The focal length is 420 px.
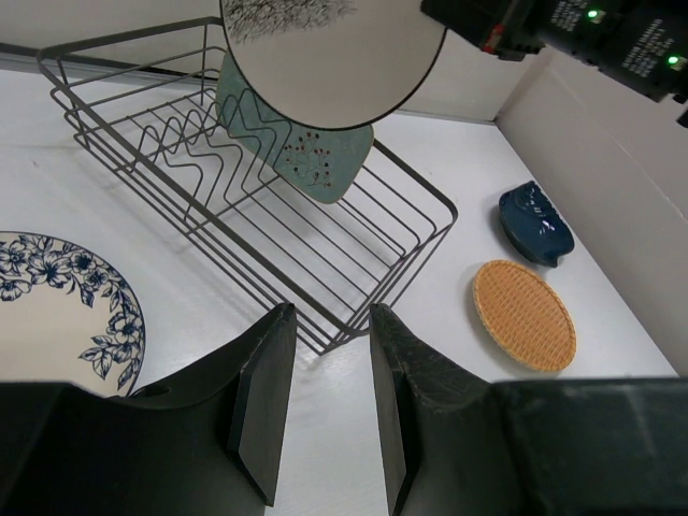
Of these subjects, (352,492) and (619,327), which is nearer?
(352,492)

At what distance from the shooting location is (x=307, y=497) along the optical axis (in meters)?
0.374

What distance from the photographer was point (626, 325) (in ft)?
2.360

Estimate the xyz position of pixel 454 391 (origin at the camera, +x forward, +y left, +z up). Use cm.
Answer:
(7.1, -1.8, -2.2)

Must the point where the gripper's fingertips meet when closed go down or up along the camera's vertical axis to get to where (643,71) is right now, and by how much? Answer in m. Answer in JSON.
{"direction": "up", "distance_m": 0.141}

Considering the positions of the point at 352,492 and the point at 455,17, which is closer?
the point at 455,17

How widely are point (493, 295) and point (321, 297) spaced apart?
267 mm

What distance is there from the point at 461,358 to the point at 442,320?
54 mm

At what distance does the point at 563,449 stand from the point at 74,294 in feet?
1.466

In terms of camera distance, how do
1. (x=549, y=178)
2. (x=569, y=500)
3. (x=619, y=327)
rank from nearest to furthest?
(x=569, y=500), (x=619, y=327), (x=549, y=178)

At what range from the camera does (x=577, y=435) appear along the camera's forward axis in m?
0.031

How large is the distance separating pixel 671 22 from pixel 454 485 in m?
0.326

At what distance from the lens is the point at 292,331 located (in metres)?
0.147

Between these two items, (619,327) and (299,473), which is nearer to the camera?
(299,473)

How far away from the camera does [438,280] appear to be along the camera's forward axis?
59.5 centimetres

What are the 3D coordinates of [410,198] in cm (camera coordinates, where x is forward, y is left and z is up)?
(66.4, -9.9, 10.4)

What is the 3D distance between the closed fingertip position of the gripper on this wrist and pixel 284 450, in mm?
291

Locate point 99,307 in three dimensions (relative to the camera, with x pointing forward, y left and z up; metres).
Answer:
(0.387, 0.230, -0.041)

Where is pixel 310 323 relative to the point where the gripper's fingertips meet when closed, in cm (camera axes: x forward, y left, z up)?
(30.6, 3.4, -4.7)

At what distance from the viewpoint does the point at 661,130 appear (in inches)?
28.77

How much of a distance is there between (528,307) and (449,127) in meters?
0.427

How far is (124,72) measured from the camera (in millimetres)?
557

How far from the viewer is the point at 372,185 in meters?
0.648

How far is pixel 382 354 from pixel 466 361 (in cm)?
46.6

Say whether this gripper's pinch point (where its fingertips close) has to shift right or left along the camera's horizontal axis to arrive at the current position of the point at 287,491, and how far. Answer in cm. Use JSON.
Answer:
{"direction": "left", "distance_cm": 4.6}

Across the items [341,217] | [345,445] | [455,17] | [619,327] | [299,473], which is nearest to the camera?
[455,17]

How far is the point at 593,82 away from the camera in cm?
81.8
